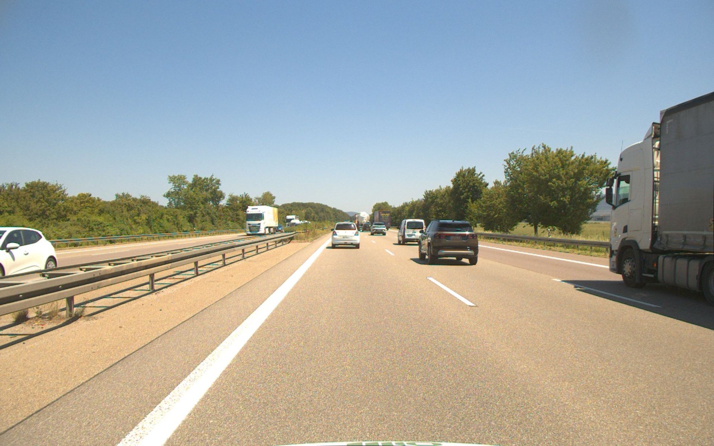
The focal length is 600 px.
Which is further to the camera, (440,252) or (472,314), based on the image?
(440,252)

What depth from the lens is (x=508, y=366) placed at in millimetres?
6488

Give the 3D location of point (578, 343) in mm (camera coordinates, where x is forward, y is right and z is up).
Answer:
(7897, 2832, -1560)

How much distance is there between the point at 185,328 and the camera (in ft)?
28.2

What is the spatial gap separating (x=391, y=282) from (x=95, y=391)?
1067 centimetres

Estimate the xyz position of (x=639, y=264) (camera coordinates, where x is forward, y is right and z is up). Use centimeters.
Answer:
(1522, 702, -108)

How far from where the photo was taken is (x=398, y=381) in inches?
235

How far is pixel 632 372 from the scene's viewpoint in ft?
20.7

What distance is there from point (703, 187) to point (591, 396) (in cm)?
883

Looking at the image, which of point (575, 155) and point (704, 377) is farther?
point (575, 155)

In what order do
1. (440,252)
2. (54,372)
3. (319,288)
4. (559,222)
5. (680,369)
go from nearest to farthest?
1. (54,372)
2. (680,369)
3. (319,288)
4. (440,252)
5. (559,222)

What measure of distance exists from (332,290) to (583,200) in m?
41.2

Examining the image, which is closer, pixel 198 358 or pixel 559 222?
pixel 198 358

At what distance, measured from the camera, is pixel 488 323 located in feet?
30.7

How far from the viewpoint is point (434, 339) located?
8.01 meters

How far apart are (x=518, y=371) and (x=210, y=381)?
10.3 feet

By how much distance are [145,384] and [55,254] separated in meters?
12.5

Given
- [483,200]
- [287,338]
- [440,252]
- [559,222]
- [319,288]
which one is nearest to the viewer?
[287,338]

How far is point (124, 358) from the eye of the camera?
6699mm

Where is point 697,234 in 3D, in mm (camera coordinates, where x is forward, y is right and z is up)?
(12552, 6996, -303)

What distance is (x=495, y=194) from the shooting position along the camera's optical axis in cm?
7241

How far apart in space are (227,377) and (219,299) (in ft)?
19.8

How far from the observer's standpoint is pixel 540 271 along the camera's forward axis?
20053 millimetres
